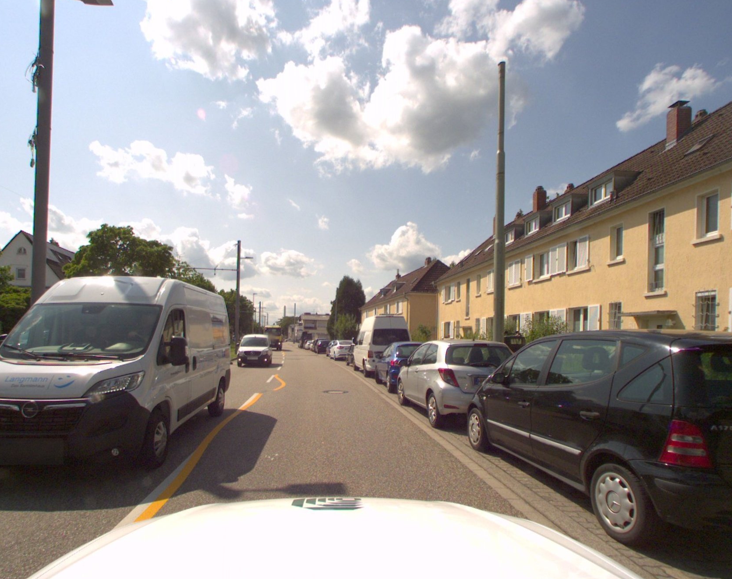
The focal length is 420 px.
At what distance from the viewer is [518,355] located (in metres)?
5.17

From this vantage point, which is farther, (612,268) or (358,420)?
(612,268)

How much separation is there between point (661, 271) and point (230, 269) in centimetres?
3066

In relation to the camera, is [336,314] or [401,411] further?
[336,314]

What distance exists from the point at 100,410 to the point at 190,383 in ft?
5.17

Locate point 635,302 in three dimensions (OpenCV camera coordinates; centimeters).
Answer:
(939, 54, 1621)

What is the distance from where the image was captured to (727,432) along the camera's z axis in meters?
2.91

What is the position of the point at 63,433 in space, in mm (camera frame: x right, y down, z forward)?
(-3407, 1579, 4288)

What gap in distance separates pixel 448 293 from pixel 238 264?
18197 mm

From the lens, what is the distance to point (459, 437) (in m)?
6.47

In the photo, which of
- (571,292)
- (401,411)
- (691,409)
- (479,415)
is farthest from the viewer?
(571,292)

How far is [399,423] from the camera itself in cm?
752

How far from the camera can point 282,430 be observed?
6.71 meters

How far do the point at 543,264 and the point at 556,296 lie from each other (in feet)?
8.23

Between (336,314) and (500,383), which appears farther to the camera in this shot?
(336,314)

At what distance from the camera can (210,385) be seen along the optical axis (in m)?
7.15

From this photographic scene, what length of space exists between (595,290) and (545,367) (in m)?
15.7

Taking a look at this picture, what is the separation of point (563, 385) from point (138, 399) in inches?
178

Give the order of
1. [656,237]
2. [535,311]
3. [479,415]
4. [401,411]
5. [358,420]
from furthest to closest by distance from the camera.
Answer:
[535,311] > [656,237] > [401,411] > [358,420] > [479,415]

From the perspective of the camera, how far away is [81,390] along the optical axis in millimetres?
4102

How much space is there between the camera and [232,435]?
629cm

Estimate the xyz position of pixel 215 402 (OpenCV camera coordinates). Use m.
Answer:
(-3.11, 2.28, 8.25)

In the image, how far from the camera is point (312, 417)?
7.79 m
